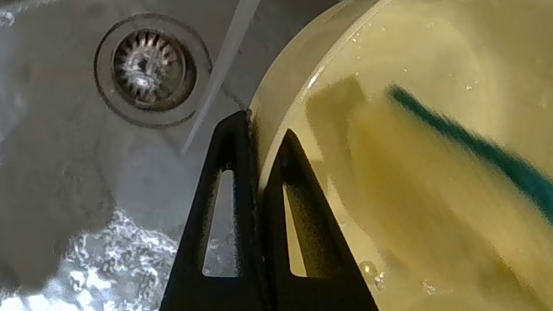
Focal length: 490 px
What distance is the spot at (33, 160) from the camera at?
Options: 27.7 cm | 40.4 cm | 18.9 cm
40.4 cm
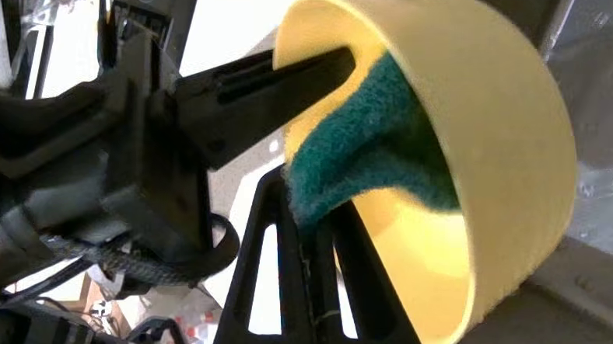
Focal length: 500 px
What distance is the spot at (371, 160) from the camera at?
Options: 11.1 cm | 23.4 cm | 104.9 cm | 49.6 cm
11.1 cm
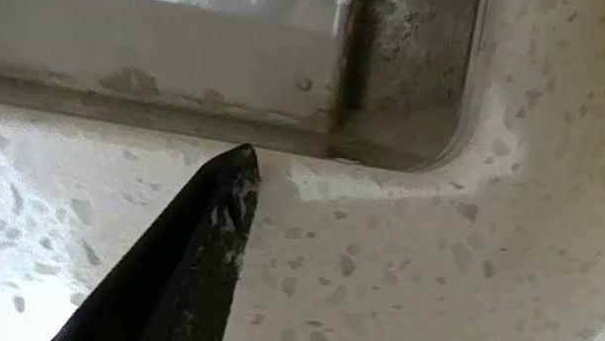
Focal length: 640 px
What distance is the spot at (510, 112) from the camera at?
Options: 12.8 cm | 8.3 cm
12.8 cm
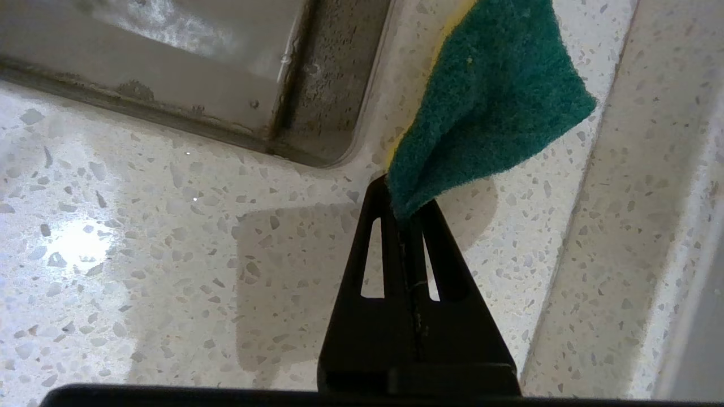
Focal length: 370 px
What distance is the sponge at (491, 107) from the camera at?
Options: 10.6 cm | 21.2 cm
10.6 cm
